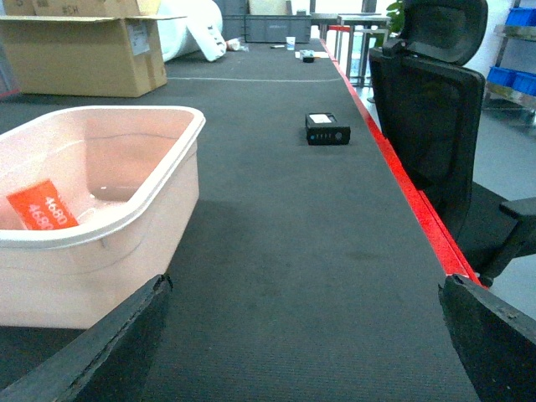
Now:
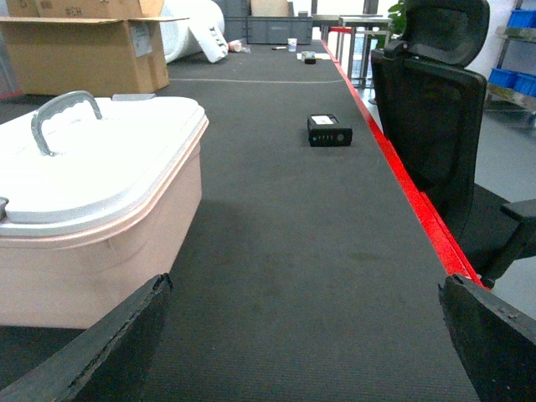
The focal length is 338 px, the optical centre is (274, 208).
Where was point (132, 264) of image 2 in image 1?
[128, 264]
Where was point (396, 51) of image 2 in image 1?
[394, 49]
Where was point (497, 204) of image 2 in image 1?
[496, 203]
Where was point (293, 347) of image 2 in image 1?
[290, 346]
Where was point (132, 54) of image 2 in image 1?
[130, 52]
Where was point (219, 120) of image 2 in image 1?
[217, 118]
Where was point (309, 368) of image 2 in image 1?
[306, 367]
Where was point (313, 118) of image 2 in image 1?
[311, 117]
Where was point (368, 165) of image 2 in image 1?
[366, 164]
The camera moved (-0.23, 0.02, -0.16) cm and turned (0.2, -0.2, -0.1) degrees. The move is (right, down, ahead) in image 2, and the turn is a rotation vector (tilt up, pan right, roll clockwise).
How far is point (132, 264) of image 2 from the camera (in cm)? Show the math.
In image 1: (128, 264)
Lens distortion: small
Corrected for the turn = (128, 264) rotated by (-0.2, 0.2, 0.1) degrees = (129, 265)
Parallax in x = 129 − 132 = -3 px, too small to triangulate
Depth ≈ 29.9 cm
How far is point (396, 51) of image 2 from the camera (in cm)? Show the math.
In image 1: (394, 49)
Lens distortion: small
Corrected for the turn = (394, 49) rotated by (-0.2, 0.2, 0.1) degrees = (395, 50)
Parallax in x = 395 − 396 = -1 px, too small to triangulate
Depth ≈ 88.2 cm
